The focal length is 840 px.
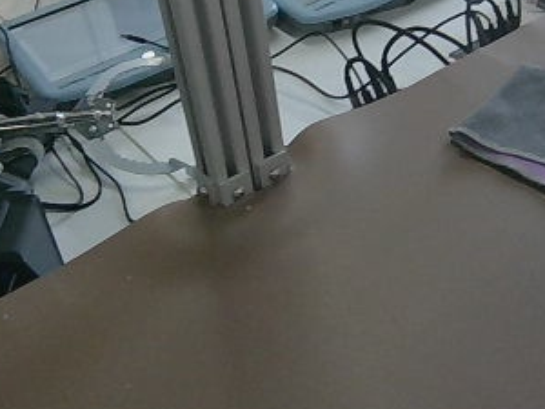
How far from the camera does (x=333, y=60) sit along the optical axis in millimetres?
937

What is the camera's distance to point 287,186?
2.052 ft

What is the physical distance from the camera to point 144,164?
0.825 meters

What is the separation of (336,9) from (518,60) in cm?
31.3

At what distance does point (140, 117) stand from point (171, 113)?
33 mm

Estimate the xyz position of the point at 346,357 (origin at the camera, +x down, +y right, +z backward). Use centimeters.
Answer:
(9.0, 4.4, -50.7)

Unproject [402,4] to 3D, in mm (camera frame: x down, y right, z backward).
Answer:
(-244, 159, -1016)

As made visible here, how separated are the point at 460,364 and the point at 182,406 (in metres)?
0.162

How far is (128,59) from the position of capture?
37.44 inches

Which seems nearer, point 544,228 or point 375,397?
point 375,397

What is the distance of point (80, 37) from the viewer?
1.008m

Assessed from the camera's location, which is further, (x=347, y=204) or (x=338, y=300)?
(x=347, y=204)

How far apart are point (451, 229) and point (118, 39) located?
559mm

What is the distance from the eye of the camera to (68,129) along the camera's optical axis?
0.894 metres

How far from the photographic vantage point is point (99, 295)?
566 millimetres

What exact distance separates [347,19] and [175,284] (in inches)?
20.98

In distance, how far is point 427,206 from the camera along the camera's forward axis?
1.958 feet

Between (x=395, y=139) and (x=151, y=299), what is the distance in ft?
0.754

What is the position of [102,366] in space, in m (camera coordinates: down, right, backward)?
(0.097, -0.103, -0.522)

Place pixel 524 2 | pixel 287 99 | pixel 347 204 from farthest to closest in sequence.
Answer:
1. pixel 524 2
2. pixel 287 99
3. pixel 347 204

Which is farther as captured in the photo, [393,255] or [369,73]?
[369,73]

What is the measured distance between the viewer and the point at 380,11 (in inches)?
39.74

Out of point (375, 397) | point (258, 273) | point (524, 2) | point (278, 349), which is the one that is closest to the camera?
point (375, 397)
